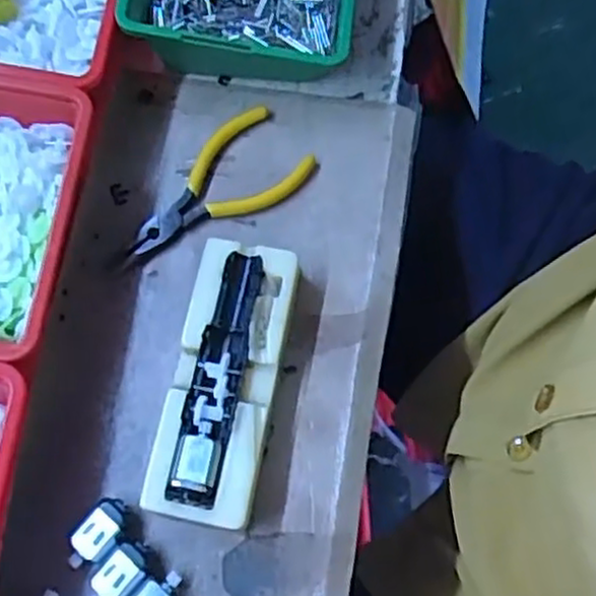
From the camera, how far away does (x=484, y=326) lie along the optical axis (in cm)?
45.9

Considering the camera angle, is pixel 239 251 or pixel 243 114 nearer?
pixel 239 251

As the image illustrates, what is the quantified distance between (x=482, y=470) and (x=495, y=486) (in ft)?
0.045

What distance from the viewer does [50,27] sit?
0.403 m

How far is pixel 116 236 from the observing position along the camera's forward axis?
1.312 ft

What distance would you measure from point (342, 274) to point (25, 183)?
0.173m

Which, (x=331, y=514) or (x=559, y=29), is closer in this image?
(x=331, y=514)

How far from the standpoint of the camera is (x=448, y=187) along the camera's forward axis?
0.479 metres

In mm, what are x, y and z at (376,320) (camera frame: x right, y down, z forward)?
(40, 11, 384)

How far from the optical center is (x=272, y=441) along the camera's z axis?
36.9 cm

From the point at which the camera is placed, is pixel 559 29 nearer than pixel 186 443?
No

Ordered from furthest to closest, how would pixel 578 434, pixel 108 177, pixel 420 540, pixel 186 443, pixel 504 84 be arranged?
pixel 504 84 → pixel 420 540 → pixel 108 177 → pixel 186 443 → pixel 578 434

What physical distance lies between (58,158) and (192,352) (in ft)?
0.413

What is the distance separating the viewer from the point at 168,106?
0.429 metres

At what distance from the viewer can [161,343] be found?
0.381 meters

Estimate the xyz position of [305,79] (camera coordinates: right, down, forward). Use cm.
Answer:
(0.4, -12.9, 42.7)

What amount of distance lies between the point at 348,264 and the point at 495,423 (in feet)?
0.380

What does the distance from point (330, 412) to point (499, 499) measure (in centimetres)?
9.8

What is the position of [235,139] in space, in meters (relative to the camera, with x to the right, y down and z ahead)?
(-0.037, -0.092, 0.418)

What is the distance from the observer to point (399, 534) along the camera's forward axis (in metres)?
0.477

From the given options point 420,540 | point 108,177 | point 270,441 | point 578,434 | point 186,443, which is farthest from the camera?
point 420,540

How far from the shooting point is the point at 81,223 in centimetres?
40.3

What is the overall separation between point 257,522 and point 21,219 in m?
0.194
